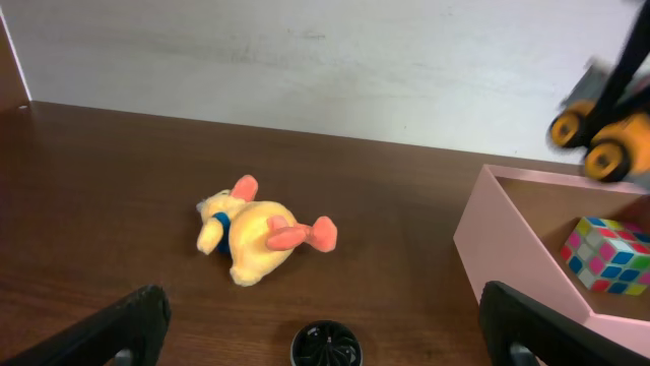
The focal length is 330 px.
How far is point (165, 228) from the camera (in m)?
0.358
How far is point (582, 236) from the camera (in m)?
0.357
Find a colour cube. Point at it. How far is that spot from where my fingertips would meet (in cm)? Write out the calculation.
Where the fingertips would meet: pixel (320, 300), depth ≈ 9.5 cm
Colour cube: pixel (605, 249), depth ≈ 32.8 cm
Ahead = object depth - fingertip depth = 32.8 - 9.5 = 23.3 cm
Right of the fingertips ≈ 28.5 cm
Down from the fingertips ≈ 3.3 cm
Total distance = √(ahead² + right² + down²) = √(23.3² + 28.5² + 3.3²) = 37.0 cm
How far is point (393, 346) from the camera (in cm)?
27.0
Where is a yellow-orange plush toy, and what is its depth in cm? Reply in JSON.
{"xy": [254, 230], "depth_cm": 29.5}
